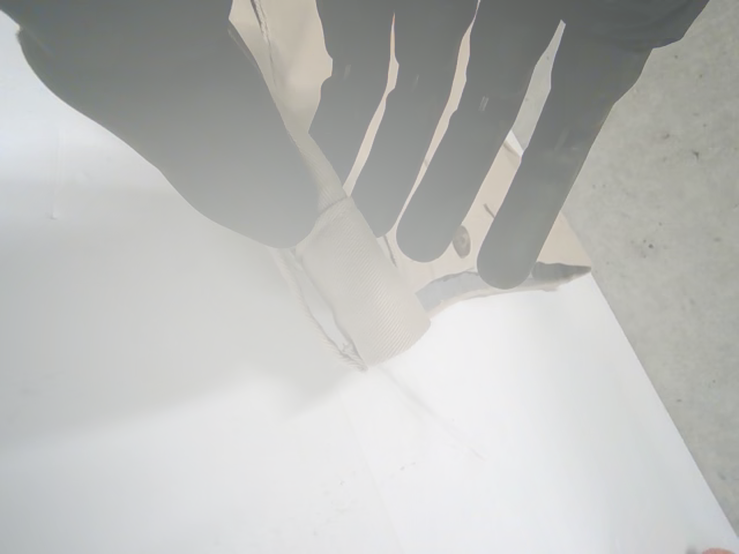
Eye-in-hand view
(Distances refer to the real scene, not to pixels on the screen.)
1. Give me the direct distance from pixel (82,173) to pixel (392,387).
13.5 cm.
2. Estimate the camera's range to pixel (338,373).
17.2 cm.
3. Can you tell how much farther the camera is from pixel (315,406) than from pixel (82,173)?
2.3 cm.
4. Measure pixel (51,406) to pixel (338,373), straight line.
9.3 cm.
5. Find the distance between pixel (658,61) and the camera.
55.1 cm.
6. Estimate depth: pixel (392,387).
19.1 cm.
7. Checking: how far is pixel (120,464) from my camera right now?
10.6 cm.
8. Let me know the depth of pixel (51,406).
10.2 cm.
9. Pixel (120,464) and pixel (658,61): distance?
68.2 cm.
